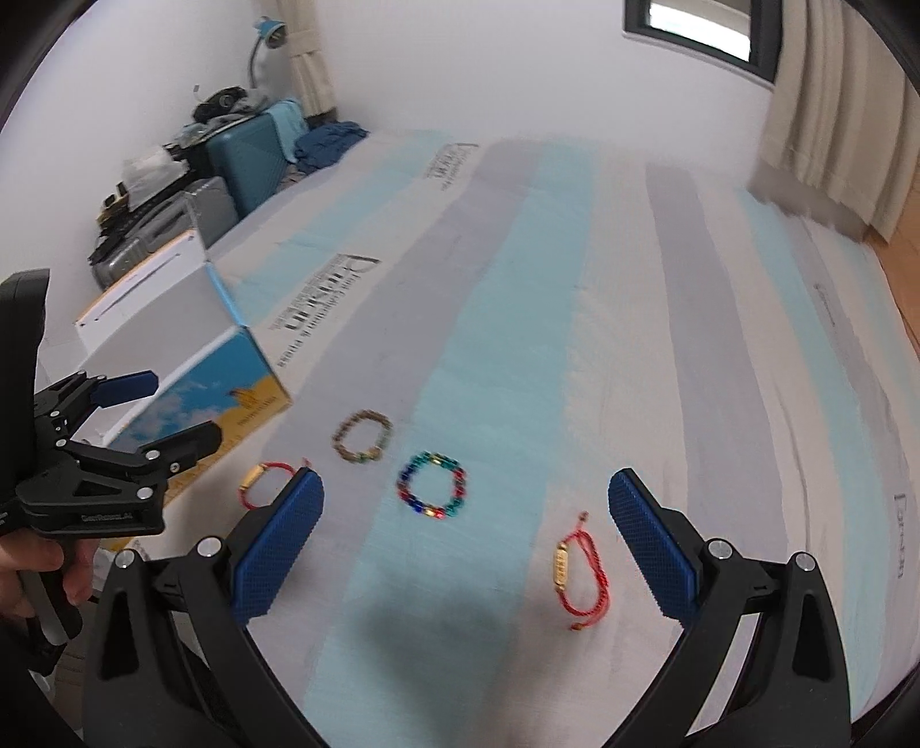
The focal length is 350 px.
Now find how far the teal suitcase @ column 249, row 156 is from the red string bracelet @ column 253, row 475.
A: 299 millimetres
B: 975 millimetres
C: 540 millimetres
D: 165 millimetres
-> B
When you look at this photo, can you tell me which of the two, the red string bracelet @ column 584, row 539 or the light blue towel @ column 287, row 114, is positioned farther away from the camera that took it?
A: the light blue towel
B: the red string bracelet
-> A
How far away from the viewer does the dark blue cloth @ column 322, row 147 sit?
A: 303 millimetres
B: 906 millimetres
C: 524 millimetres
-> B
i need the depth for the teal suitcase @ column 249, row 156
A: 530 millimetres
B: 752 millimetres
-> B
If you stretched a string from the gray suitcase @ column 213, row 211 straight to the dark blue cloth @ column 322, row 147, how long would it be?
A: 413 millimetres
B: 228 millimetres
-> A
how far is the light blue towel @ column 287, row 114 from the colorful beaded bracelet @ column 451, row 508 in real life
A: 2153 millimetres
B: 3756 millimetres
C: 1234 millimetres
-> C
